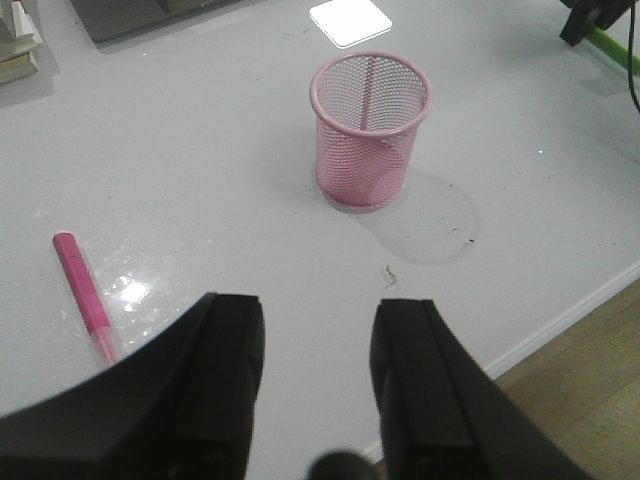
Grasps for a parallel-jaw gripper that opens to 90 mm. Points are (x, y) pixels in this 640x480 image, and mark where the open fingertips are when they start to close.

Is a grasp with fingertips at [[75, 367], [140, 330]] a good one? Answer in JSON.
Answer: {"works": false, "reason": "slips"}

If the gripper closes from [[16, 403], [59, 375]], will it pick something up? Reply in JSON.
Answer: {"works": false, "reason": "misses"}

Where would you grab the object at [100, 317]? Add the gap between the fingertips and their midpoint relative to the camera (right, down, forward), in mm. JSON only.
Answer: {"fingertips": [[63, 308], [112, 284]], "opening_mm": 38, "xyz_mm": [-178, 60, 378]}

